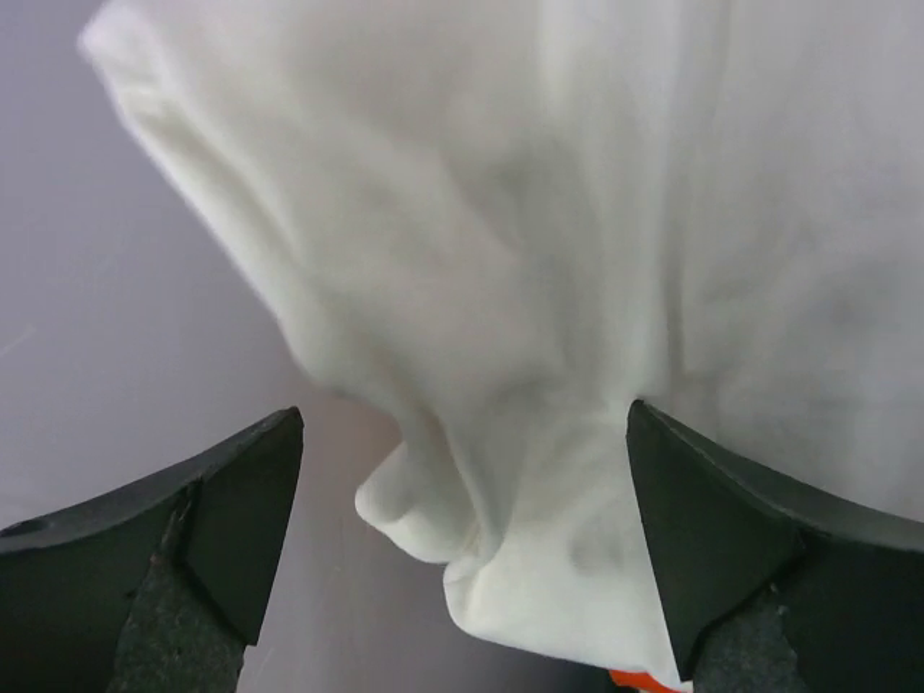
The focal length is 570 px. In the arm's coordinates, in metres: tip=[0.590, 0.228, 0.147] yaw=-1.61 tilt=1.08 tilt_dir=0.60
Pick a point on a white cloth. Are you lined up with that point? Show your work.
White cloth: at (511, 217)
Where the gripper would land if it went straight down: (483, 415)
Offset right in the picture ≈ 0.009 m
Offset up in the picture ≈ 0.051 m
Picture right, in the arm's axes = (cos(yaw), sin(yaw)) = (cos(-1.61), sin(-1.61)) = (-0.039, -0.999)
Picture up, in the arm's axes = (-sin(yaw), cos(yaw)) = (0.999, -0.039)
Move = offset right × picture right + offset up × picture up = 0.009 × (-0.039, -0.999) + 0.051 × (0.999, -0.039) = (0.051, -0.011) m
Goal = tip + move = (0.590, 0.228) + (0.051, -0.011) = (0.641, 0.217) m
Length of the move = √(0.051² + (-0.011)²) = 0.052 m
Lined up (within 0.02 m)? 0.052 ≥ 0.02, so no
